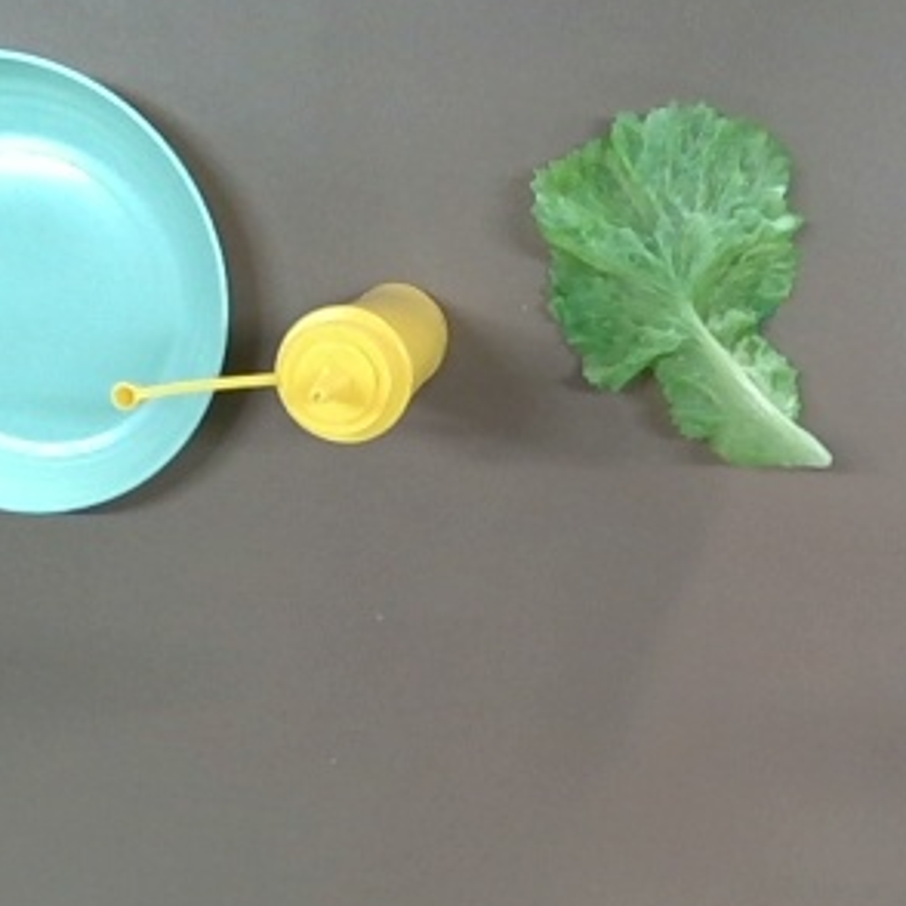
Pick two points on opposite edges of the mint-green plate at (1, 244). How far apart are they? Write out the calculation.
Real size ≈ 19.7 cm
Edge pixels: (7, 53), (7, 506)
Apparent size = 506 − 53 = 453 px
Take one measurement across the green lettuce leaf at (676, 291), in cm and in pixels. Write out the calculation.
Real size ≈ 13.9 cm
Edge pixels: (653, 111), (695, 435)
Apparent size = √((695 − 653)² + (435 − 111)²) = 327 px
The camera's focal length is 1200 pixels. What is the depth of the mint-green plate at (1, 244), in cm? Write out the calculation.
Distance = focal length × real size / apparent size = 1200 × 19.7 / 453 = 52.2 cm
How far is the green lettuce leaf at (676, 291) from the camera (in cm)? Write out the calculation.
Distance = focal length × real size / apparent size = 1200 × 13.9 / 327 = 51.0 cm
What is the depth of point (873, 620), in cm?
57.8
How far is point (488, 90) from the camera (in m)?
0.513
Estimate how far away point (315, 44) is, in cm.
51.1
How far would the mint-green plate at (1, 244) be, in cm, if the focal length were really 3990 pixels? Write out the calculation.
Distance = focal length × real size / apparent size = 3990 × 19.7 / 453 = 173.5 cm
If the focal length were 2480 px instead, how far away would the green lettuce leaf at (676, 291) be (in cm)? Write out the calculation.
Distance = focal length × real size / apparent size = 2480 × 13.9 / 327 = 105.4 cm
